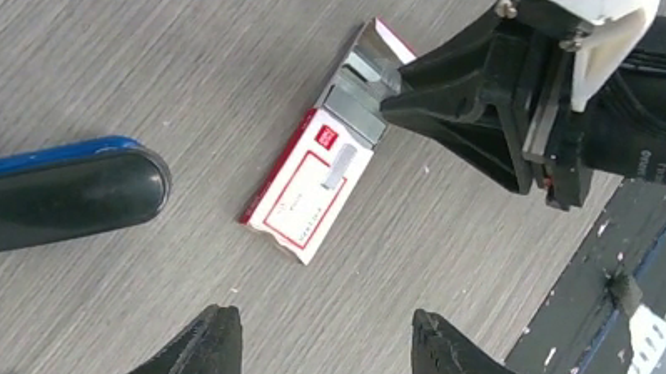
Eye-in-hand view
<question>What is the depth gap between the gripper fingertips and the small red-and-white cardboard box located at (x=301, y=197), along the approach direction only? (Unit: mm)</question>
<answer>139 mm from the fingertips.</answer>
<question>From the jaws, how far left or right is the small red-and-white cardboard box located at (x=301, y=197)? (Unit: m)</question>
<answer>From here, 0.014 m left.</answer>
